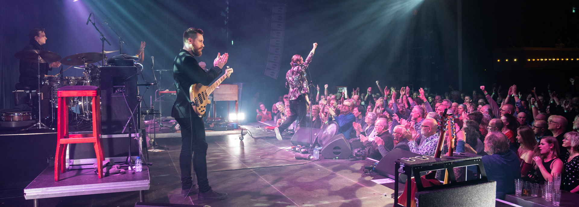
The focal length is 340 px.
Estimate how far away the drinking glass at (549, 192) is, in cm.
309.6
